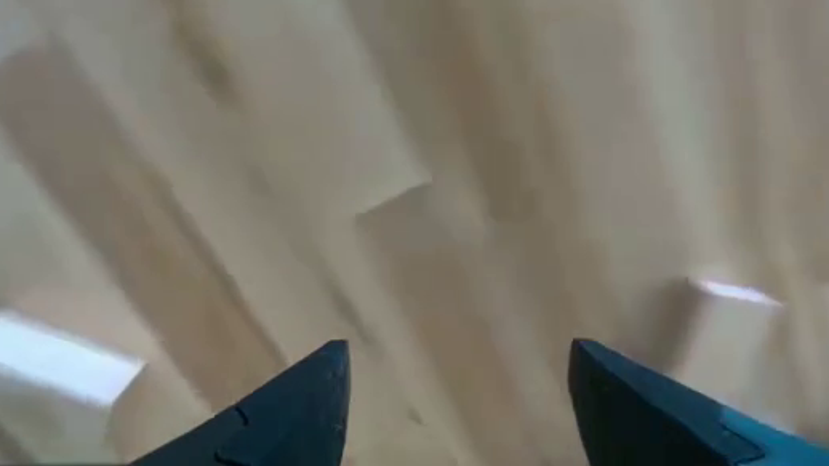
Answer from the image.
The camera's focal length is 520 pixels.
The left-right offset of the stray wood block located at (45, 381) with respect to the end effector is 0.161 metres left.
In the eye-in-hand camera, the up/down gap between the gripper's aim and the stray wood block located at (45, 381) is 0.059 metres down.
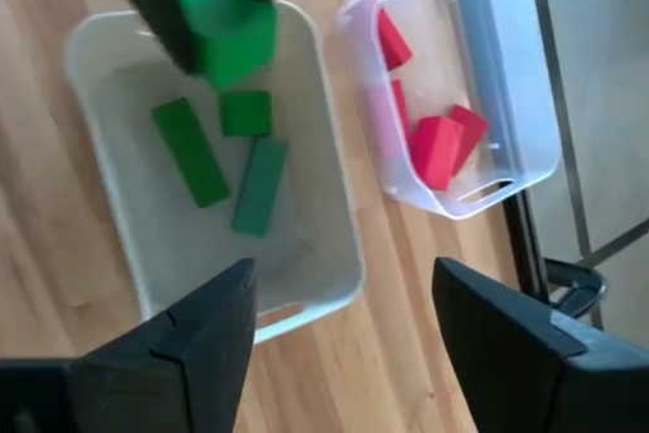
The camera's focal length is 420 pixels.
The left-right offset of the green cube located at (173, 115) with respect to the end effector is 0.108 metres left.
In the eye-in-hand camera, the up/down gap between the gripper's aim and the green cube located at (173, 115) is 0.012 metres up.
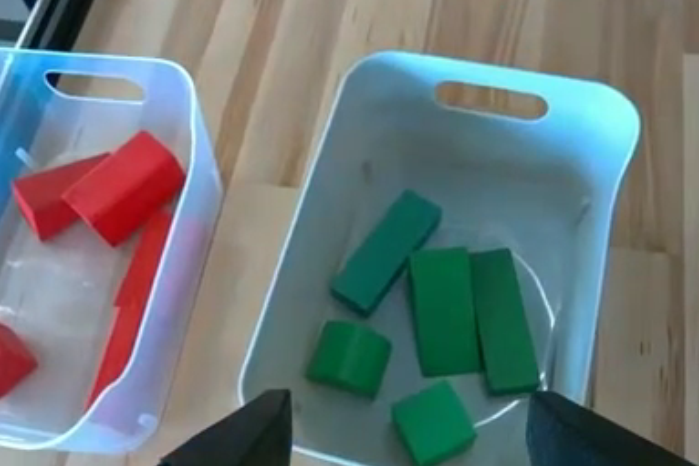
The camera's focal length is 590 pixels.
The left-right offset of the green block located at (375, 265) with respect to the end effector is 0.006 metres left.
